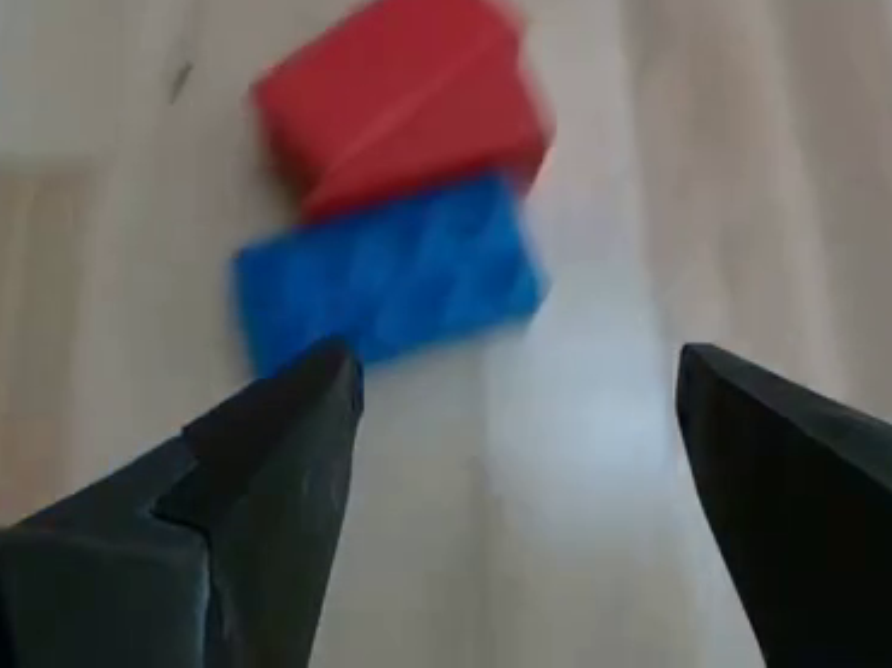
What length does the blue block have?
(1) 7.1 in
(2) 4.2 in
(3) 2.5 in
(4) 11.8 in
-> (3) 2.5 in
Set the gripper width for the blue block: how wide is it?
(1) 2.7 in
(2) 1.3 in
(3) 0.6 in
(4) 5.6 in
-> (2) 1.3 in
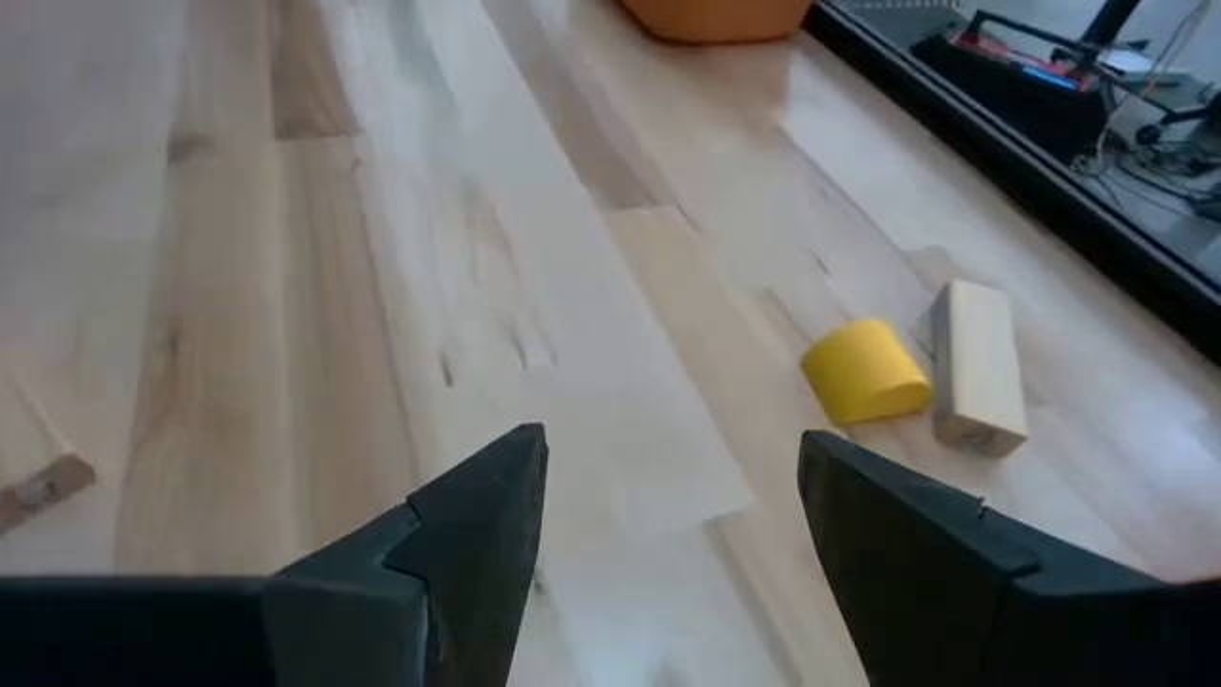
Set the gripper width for the yellow block at (869,369): how wide is it?
(1) 0.6 in
(2) 1.4 in
-> (2) 1.4 in
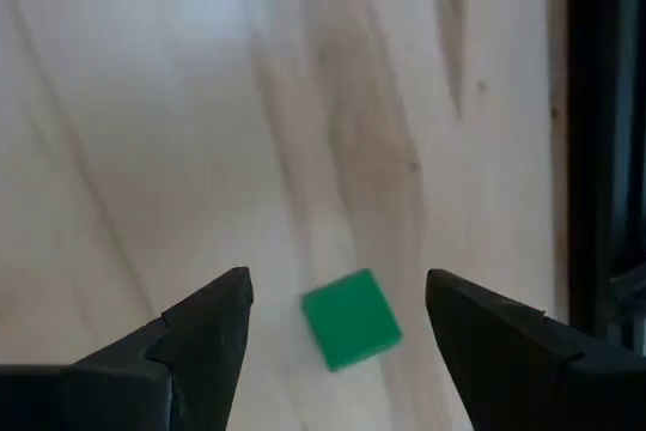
Set the gripper width for the small green block: how wide is it?
(1) 2.5 in
(2) 4.7 in
(3) 1.3 in
-> (3) 1.3 in
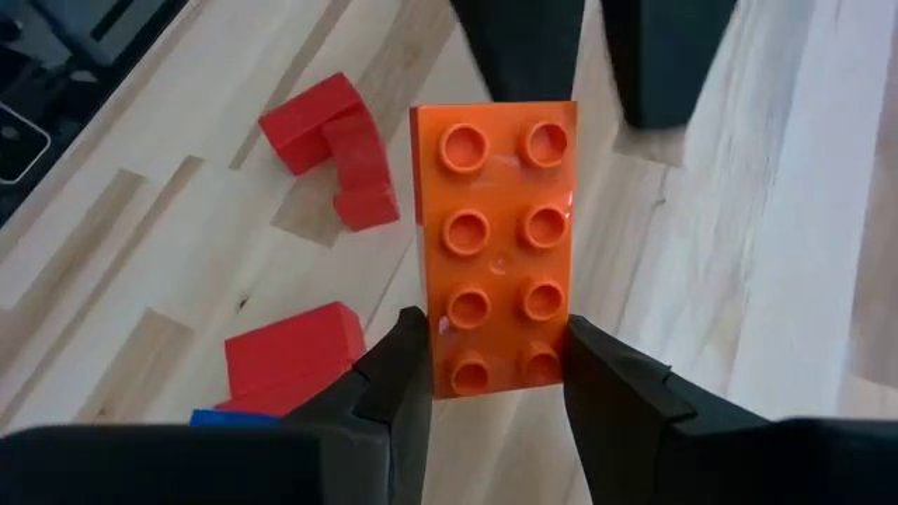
Set the gripper width for the long orange block: how wide is it?
(1) 2.3 in
(2) 1.2 in
-> (2) 1.2 in
